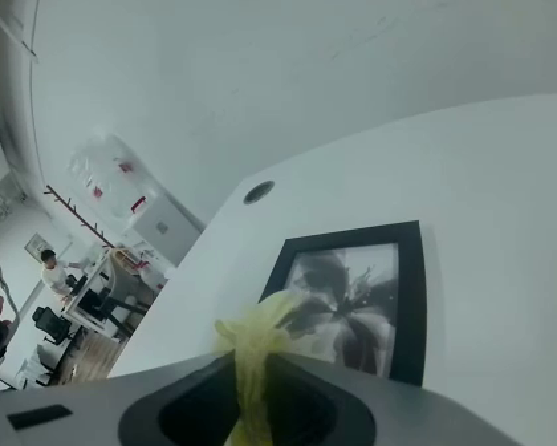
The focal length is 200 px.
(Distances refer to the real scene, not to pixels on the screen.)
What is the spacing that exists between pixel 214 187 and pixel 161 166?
0.322 m

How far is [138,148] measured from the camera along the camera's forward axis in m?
0.874

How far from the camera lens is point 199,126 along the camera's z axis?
710 millimetres

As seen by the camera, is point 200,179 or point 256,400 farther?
point 200,179

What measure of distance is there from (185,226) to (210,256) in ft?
3.121

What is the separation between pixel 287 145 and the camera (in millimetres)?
666

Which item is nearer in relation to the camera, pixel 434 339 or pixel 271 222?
pixel 434 339

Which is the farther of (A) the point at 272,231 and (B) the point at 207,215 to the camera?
(B) the point at 207,215

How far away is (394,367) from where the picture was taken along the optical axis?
0.257 feet

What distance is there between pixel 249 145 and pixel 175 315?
2.071 ft

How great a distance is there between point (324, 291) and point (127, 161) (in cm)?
123.8

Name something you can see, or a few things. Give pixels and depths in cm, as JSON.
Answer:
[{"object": "yellow cloth", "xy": [252, 367], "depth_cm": 9.1}]

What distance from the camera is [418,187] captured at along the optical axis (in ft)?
0.583

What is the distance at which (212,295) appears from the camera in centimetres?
22.1

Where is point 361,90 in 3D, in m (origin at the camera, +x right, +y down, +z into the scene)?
(0.224, -0.354, 0.482)

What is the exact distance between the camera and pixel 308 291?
0.470ft

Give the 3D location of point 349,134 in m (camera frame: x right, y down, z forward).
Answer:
(0.213, -0.265, 0.576)

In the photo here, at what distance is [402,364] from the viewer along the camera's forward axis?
77 millimetres
